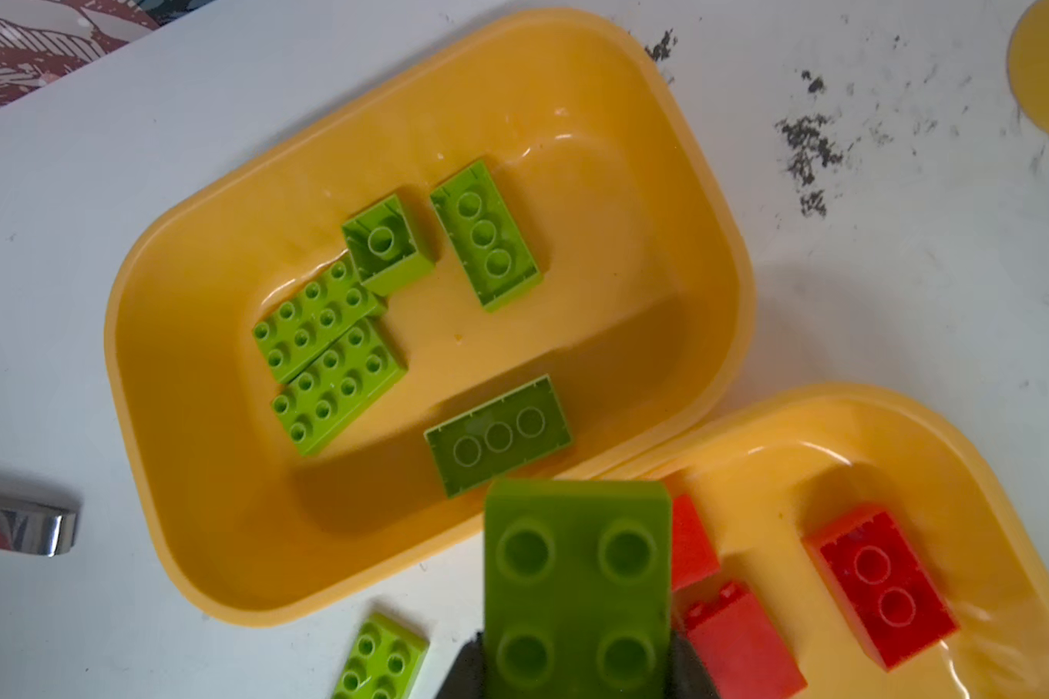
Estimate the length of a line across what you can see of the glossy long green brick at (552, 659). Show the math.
Physical span ≈ 2.9 cm
Edge pixels: (483, 659), (666, 661)
Span in pixels = √((666 - 483)² + (661 - 659)²) = 183 px
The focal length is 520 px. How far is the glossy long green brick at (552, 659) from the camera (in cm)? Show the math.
Depth = focal length × physical span / span in pixels = 520 × 2.9 / 183 = 8.2 cm
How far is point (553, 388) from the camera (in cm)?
23.4
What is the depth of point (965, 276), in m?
0.229
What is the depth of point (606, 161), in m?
0.255
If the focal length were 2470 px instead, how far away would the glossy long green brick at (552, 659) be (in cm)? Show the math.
Depth = focal length × physical span / span in pixels = 2470 × 2.9 / 183 = 39.1 cm
